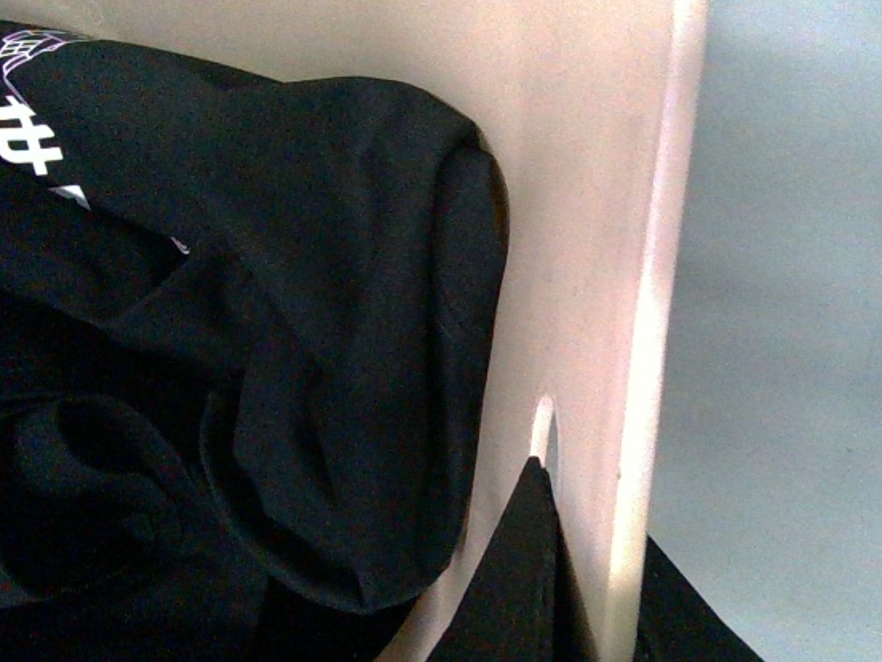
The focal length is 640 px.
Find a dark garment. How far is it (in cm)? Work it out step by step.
Pixel: (187, 392)
Endpoints: (239, 72), (239, 658)
Size in pixels = 658 - 72 = 586 px
Actual size: about 21.2 cm
Distance from the camera = focal length * actual size / size in pixels = 640 * 21.2 / 586 = 23.2 cm
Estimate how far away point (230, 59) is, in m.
0.221
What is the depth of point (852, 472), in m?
0.302
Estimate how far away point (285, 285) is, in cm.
20.6
